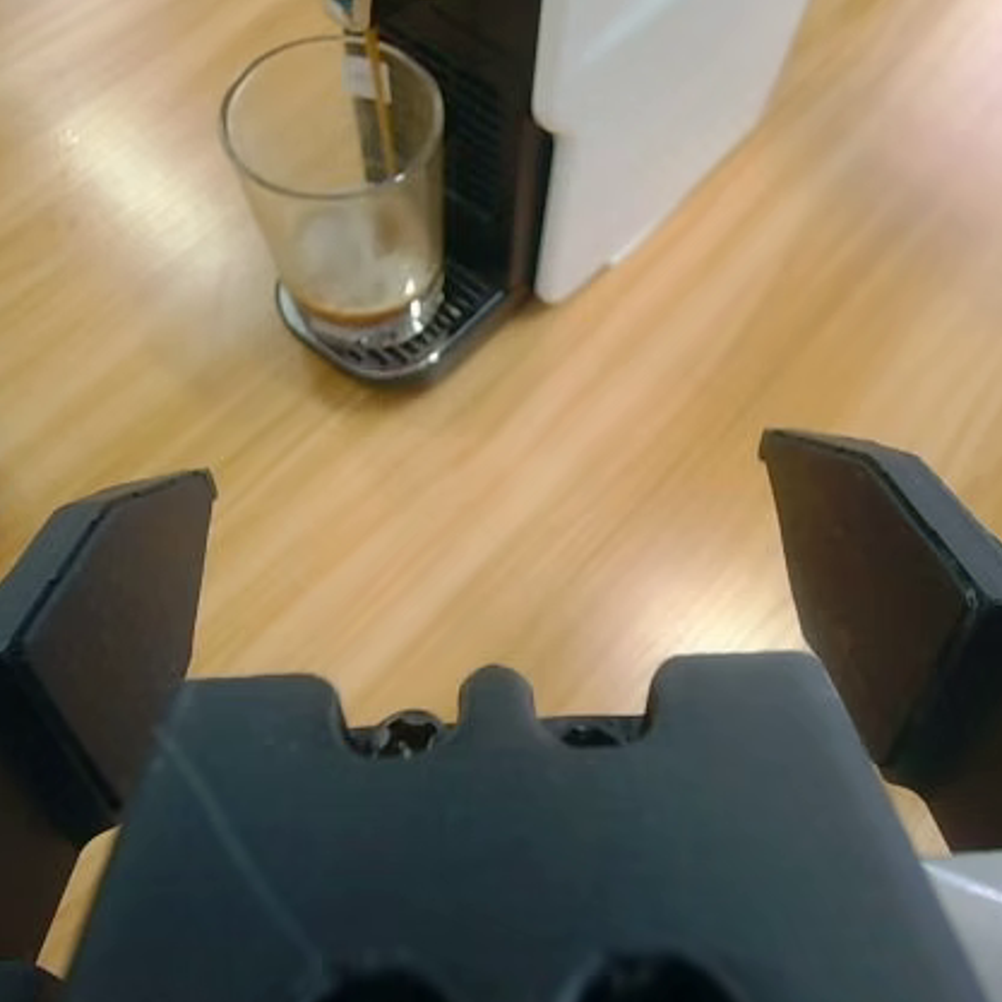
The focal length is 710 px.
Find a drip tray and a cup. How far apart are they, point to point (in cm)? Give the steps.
Drip tray: pixel (467, 308), depth: about 29.8 cm
Cup: pixel (340, 162), depth: about 28.3 cm
Gap in the image plane: about 7.3 cm
Depth gap = 29.8 - 28.3 = 1.5 cm
Straight-line distance = sqrt(gap in the image plane^2 + depth gap^2) = sqrt(7.3^2 + 1.5^2) = 7.5 cm
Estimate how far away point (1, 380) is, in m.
0.306
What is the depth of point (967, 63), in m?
0.406
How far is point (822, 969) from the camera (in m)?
0.041
